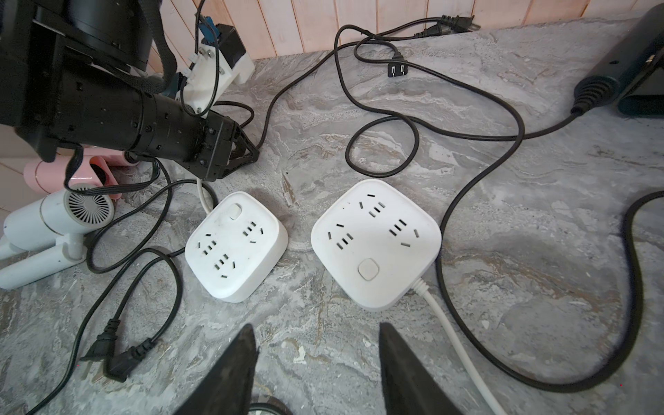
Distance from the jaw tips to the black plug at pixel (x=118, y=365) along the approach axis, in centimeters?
About 7.6 cm along the axis.

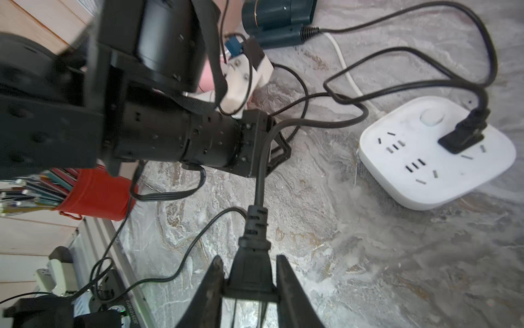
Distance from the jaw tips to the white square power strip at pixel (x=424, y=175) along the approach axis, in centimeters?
About 9.1 cm along the axis.

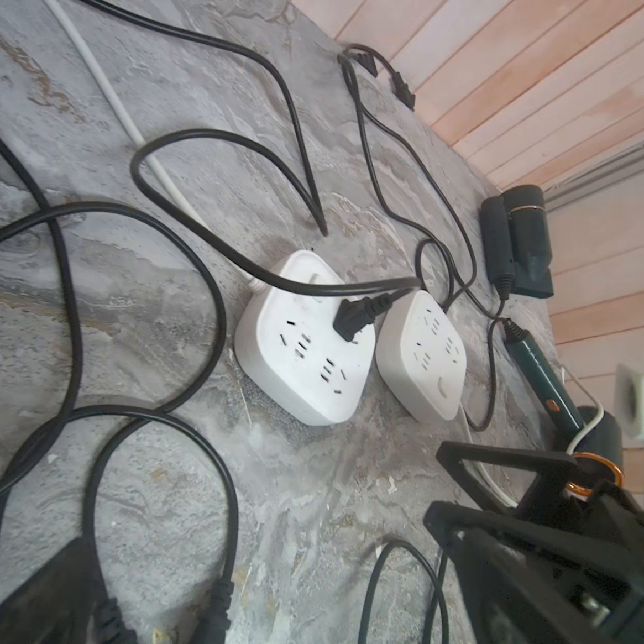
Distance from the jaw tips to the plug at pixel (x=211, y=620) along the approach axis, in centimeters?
About 4.3 cm along the axis.

